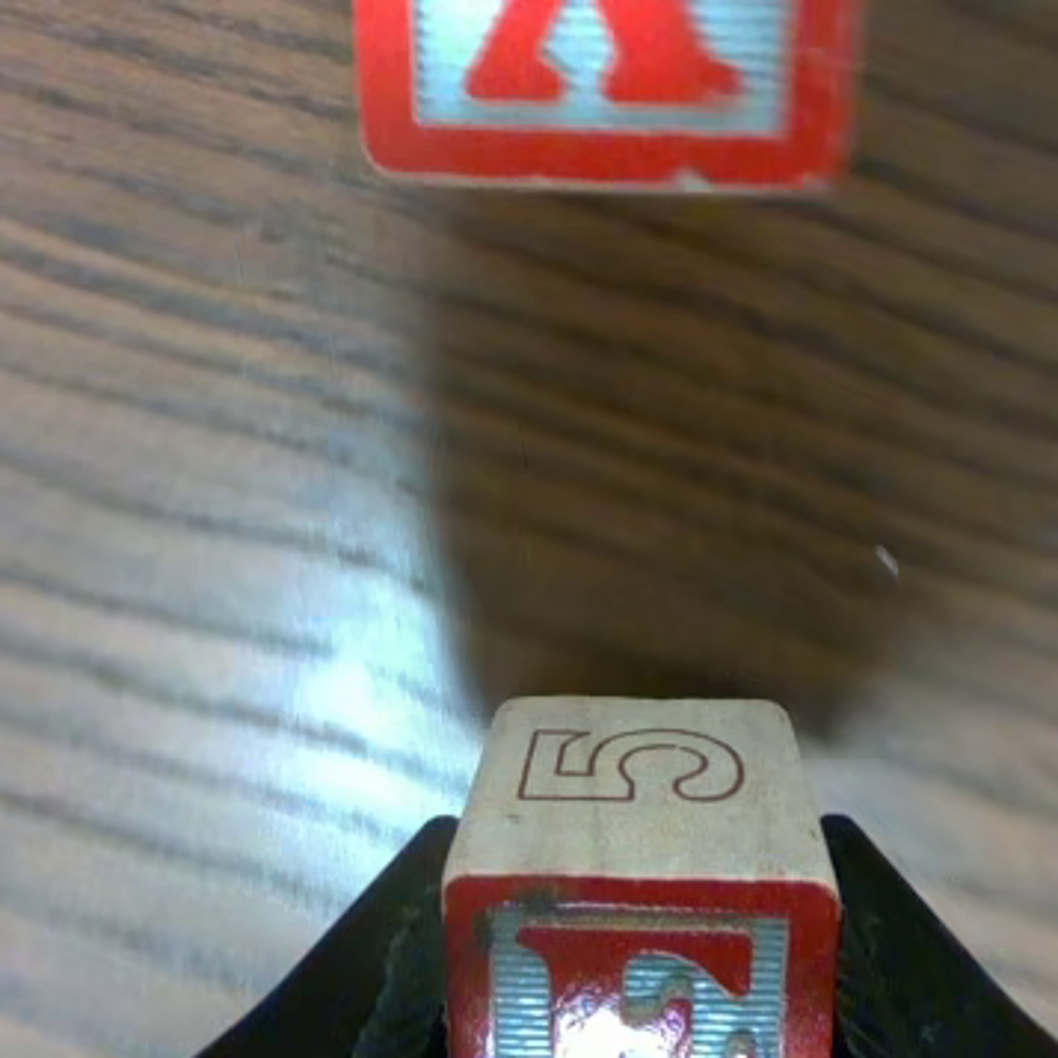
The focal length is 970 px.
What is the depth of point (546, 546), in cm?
10.0
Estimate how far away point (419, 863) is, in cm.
8.3
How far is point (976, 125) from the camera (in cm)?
8.6
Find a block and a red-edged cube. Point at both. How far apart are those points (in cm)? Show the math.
Block: pixel (635, 878), depth ≈ 7.2 cm
Red-edged cube: pixel (650, 93), depth ≈ 5.8 cm
Difference across the image ≈ 5.2 cm
Depth difference = 7.2 - 5.8 = 1.4 cm
Straight-line distance = √(difference across the image² + depth difference²) = √(5.2² + 1.4²) = 5.4 cm
